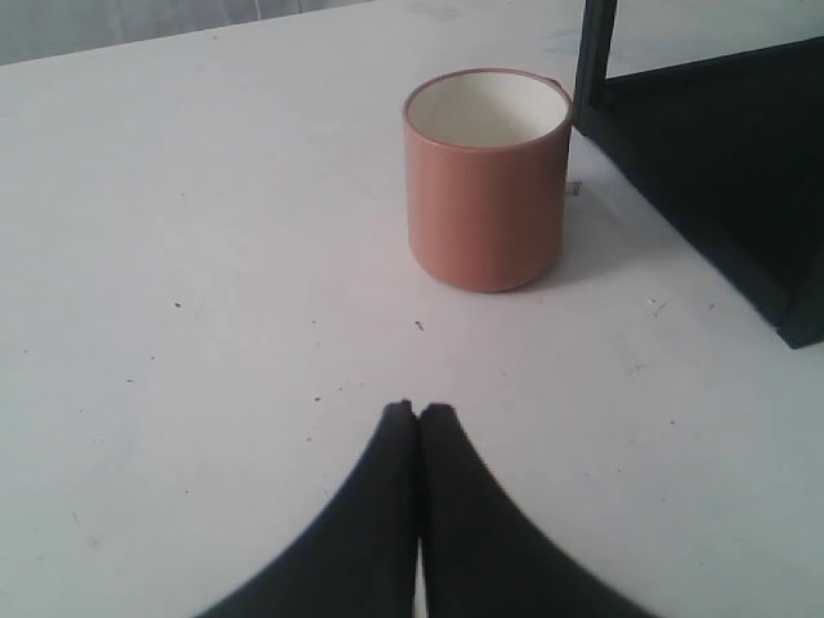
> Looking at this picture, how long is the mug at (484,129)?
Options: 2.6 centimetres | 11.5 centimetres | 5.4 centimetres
11.5 centimetres
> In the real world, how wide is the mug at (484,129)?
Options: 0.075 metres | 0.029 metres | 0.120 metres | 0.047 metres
0.075 metres
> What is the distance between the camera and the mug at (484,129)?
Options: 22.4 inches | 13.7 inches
13.7 inches
